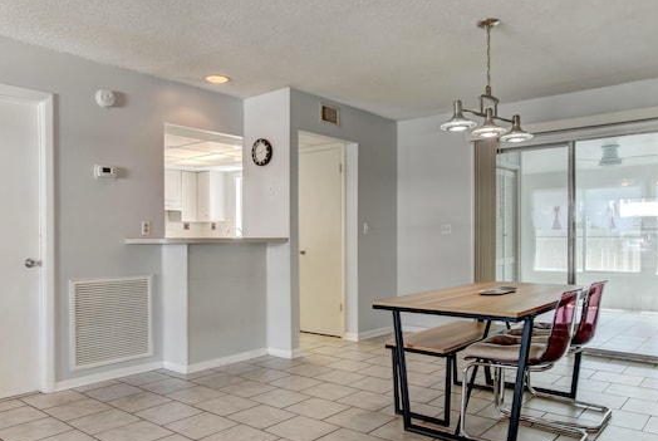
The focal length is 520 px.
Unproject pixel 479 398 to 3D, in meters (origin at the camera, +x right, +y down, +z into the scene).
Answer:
(1.01, 1.20, 3.46)

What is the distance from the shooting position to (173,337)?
4173mm

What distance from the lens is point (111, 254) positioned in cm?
395

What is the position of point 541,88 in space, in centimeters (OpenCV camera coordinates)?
(194, -120, 477)

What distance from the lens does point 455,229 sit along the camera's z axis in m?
5.66

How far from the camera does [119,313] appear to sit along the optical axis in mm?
3981

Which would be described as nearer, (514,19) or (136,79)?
(514,19)

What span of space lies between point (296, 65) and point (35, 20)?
70.9 inches

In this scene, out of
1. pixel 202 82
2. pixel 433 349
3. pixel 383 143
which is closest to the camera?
pixel 433 349

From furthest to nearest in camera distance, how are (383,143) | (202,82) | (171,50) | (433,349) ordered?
(383,143)
(202,82)
(171,50)
(433,349)

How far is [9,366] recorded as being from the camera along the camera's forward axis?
3.44 metres

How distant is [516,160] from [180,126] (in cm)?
334

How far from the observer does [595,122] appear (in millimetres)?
4713

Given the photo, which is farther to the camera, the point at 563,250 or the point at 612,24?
the point at 563,250

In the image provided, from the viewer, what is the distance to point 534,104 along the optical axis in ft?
16.9

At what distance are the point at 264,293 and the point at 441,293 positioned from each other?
1.94 meters

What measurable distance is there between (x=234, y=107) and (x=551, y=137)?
306cm

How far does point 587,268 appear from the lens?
490cm

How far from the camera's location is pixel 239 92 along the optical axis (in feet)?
15.8

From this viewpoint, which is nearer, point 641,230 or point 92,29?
point 92,29

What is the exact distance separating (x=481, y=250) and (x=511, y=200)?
0.60m

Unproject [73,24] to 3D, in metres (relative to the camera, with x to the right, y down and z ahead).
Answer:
(-1.60, -1.22, 3.23)

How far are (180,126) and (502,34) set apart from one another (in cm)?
269
